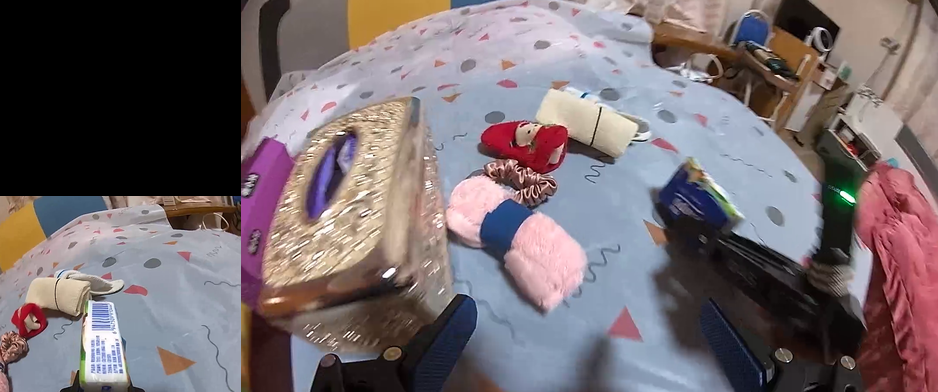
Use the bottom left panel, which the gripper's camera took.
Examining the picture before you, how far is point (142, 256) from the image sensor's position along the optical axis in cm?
31.1

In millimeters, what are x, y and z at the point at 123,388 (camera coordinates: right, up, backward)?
(2, -46, -69)

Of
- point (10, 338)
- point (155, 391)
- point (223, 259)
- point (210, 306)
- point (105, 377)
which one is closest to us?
point (105, 377)

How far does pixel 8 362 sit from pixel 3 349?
0.023 m

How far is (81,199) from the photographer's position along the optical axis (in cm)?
79.9

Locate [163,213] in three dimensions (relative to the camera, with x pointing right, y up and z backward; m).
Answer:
(0.187, 0.353, -0.611)

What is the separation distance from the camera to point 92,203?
81.2 cm

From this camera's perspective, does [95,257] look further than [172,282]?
Yes

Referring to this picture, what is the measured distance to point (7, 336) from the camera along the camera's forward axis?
194 mm

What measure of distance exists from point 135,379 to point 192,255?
0.771 ft

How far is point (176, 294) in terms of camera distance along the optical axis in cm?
19.3

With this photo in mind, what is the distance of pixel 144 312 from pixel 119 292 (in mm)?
63

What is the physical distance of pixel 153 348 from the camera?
0.450ft

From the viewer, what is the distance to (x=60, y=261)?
422 millimetres

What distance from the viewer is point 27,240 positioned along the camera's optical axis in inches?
32.45

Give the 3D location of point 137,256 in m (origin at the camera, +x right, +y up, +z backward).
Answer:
(0.036, 0.077, -0.317)

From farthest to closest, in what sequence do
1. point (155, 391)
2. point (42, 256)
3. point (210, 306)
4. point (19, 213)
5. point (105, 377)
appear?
point (19, 213) → point (42, 256) → point (210, 306) → point (155, 391) → point (105, 377)

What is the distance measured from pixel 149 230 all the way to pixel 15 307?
45.1 cm

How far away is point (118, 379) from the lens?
68 millimetres

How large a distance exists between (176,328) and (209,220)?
0.904 m

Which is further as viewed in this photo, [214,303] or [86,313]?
[214,303]

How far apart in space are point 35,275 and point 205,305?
482 millimetres
